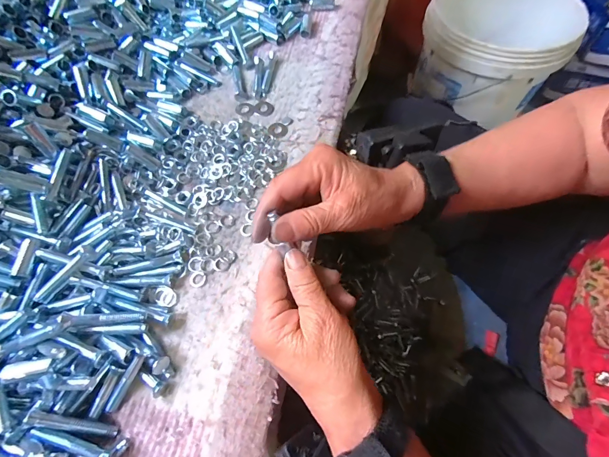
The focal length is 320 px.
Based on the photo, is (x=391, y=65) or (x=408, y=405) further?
(x=391, y=65)

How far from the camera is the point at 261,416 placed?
0.235 m

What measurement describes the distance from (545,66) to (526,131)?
48.5 cm

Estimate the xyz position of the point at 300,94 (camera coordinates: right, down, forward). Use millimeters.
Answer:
(-5, -159, 379)

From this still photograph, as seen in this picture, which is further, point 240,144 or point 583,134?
point 240,144

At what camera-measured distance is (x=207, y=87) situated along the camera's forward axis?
391 mm

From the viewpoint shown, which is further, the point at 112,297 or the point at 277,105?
the point at 277,105

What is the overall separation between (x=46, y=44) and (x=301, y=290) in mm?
398

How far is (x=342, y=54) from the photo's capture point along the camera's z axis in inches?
15.77

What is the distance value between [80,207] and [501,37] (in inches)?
34.36

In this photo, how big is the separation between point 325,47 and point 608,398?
0.434 m

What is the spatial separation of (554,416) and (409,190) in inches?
9.36

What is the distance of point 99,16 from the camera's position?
38.0cm

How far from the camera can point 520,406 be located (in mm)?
299

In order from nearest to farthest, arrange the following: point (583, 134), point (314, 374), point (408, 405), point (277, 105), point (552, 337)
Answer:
point (314, 374)
point (583, 134)
point (552, 337)
point (277, 105)
point (408, 405)

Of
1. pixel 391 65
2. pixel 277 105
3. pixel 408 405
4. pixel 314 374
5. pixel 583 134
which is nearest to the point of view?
pixel 314 374

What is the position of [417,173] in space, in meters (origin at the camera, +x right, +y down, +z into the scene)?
(0.087, -0.042, 0.243)

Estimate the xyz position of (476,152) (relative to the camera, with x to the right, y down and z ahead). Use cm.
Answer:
(14.3, -6.3, 26.3)

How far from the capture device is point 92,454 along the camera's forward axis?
0.702 ft

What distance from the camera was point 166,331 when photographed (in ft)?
0.872

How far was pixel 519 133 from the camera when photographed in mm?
267

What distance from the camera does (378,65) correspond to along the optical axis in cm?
102.5

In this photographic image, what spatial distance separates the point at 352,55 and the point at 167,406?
422 millimetres
